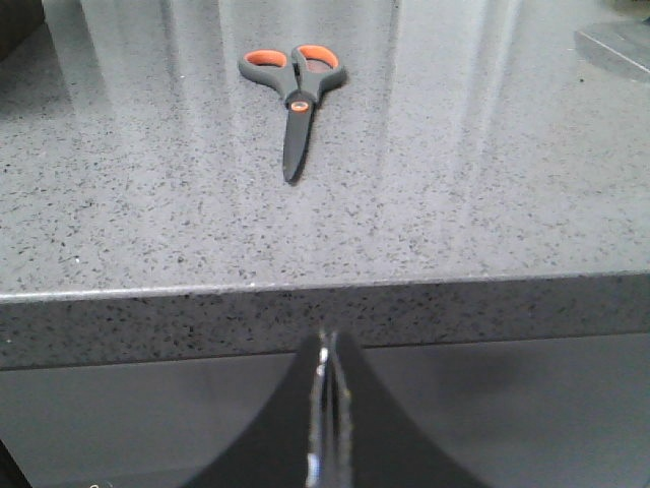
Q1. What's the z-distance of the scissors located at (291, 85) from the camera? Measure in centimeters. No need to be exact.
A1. 34 centimeters

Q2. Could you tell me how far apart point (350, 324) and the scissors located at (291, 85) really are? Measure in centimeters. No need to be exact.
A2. 20 centimeters

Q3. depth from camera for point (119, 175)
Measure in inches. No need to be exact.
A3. 10 inches

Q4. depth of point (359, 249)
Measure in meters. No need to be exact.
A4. 0.22 meters

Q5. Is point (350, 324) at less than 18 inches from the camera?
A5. Yes

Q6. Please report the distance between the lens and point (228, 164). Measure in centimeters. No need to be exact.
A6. 28 centimeters

